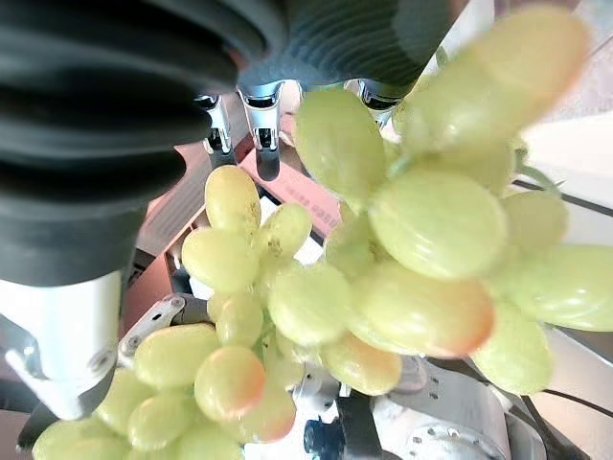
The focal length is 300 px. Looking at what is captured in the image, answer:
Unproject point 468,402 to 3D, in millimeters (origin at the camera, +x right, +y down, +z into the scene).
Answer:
(120, 107, 212)

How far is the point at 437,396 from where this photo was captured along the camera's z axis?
0.703 feet

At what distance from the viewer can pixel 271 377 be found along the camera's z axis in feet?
0.354

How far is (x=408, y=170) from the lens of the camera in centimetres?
7.3

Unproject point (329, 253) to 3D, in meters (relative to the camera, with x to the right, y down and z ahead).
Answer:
(0.010, 0.002, 0.087)

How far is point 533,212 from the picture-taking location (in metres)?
0.074

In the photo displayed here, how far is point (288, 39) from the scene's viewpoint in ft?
0.241

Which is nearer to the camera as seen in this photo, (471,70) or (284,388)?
(471,70)

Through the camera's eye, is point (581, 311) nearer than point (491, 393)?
Yes

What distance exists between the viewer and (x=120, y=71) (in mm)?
46

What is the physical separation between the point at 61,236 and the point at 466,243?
0.252 feet

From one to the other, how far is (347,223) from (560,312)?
0.171 feet

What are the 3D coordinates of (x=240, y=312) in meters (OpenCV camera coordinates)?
(-0.019, 0.024, 0.108)

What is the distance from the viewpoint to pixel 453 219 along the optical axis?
0.064 m

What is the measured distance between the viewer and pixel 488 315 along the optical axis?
2.62 inches

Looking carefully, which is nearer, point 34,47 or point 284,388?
point 34,47

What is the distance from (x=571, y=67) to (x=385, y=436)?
8.93 inches

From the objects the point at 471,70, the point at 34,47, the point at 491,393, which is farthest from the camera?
the point at 491,393

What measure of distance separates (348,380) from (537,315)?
0.175 feet

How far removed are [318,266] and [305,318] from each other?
15 mm

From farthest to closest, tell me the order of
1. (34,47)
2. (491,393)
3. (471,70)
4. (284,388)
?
(491,393) → (284,388) → (471,70) → (34,47)

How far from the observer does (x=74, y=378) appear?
0.230 ft

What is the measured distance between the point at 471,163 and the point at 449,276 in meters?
0.027
